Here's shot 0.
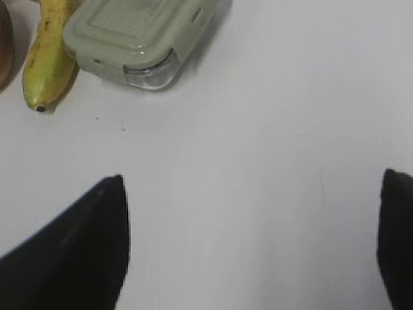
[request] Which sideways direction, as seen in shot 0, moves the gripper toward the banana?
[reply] Left.
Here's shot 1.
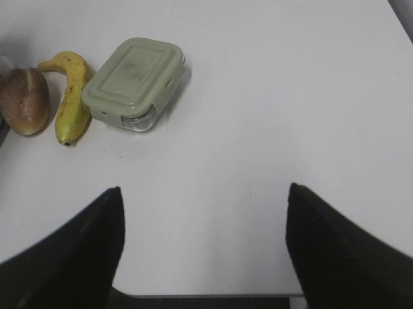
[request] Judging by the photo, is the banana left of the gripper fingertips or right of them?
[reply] Left.
